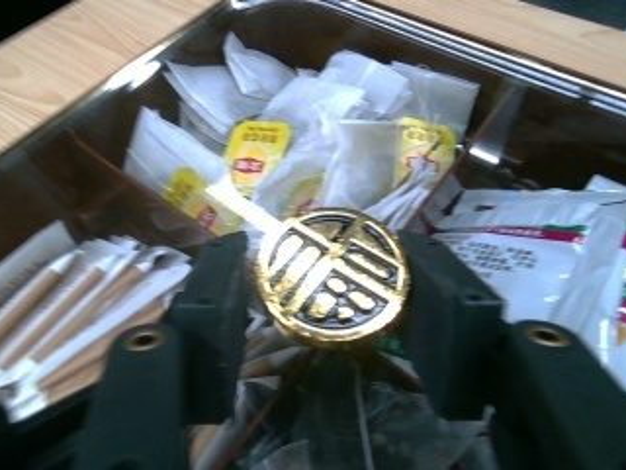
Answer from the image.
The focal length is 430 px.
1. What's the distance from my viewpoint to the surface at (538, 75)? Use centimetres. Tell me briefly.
About 16.4 centimeters from the camera.
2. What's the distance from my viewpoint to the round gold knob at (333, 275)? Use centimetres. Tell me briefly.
About 9.0 centimeters from the camera.
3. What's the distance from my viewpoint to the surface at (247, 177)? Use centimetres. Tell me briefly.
About 15.9 centimeters from the camera.
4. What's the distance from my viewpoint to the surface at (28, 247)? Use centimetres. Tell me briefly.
About 13.9 centimeters from the camera.
